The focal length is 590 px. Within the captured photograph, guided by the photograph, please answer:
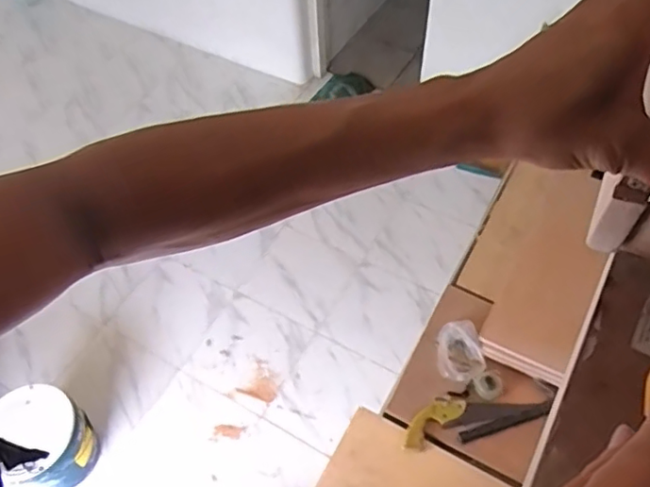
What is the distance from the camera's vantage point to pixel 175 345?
7.096ft

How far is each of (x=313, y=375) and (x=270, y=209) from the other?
5.735 ft

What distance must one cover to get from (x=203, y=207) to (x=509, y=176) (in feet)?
4.59

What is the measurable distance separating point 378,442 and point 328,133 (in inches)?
41.96

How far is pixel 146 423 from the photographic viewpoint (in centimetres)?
194.6

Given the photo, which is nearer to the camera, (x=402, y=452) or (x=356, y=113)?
(x=356, y=113)

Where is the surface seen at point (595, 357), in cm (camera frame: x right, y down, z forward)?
(15.0, 6.3, 32.5)

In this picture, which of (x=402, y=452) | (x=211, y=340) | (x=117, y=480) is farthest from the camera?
(x=211, y=340)

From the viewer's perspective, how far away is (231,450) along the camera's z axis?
1.89 meters

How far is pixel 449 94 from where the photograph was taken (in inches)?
11.95

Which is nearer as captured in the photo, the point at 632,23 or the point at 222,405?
the point at 632,23

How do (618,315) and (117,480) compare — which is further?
(117,480)

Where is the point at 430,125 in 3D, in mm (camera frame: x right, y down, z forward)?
(54, -60, 298)

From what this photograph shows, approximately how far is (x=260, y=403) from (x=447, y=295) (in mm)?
795

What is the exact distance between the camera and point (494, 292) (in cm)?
139.5

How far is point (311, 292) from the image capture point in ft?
7.30

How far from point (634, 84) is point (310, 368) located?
71.98 inches

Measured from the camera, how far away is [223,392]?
6.410 feet

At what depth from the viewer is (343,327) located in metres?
2.13

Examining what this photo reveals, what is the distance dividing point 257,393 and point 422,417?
79.0 cm

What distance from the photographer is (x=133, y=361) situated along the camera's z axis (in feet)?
6.68

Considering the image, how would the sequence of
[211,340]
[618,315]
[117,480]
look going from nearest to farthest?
[618,315]
[117,480]
[211,340]

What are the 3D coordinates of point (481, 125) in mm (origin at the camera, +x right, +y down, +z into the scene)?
(79, -60, 294)
